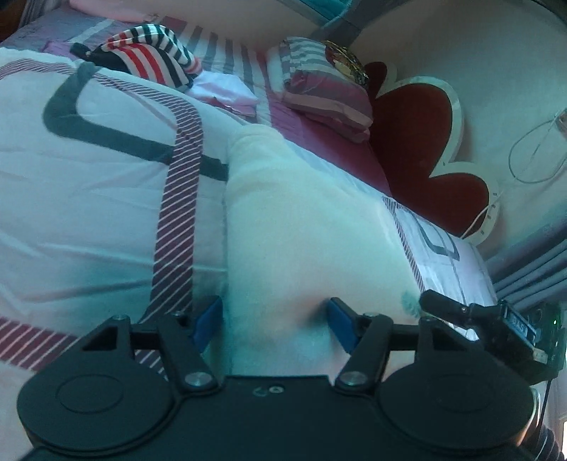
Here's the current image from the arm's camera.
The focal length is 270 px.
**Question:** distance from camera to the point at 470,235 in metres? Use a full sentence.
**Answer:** The image puts the point at 470,235 at a depth of 0.854 m.

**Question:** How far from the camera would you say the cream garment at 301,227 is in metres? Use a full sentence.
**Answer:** Measured from the camera, the cream garment at 301,227 is 0.178 m away.

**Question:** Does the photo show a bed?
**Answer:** Yes.

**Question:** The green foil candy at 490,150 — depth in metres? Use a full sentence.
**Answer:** I don't see the green foil candy anywhere in the frame.

